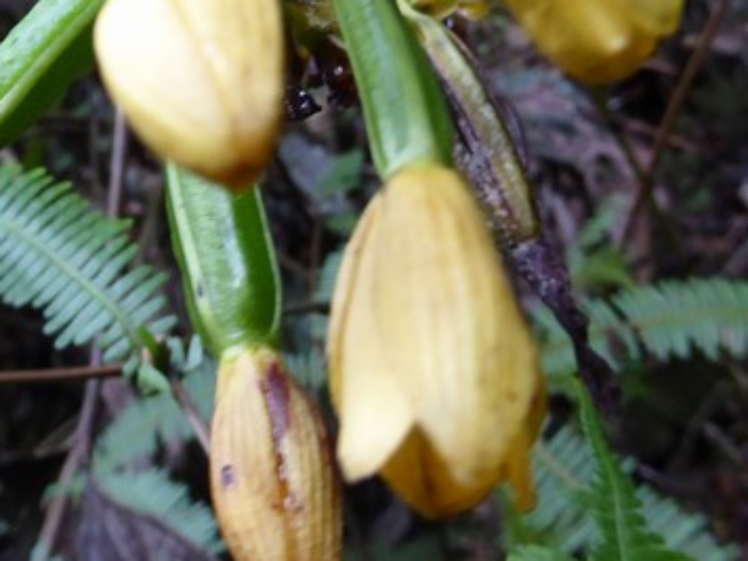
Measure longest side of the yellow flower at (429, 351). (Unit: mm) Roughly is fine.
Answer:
26
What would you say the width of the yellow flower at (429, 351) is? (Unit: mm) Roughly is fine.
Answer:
15
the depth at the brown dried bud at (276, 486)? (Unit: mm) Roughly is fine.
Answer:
120
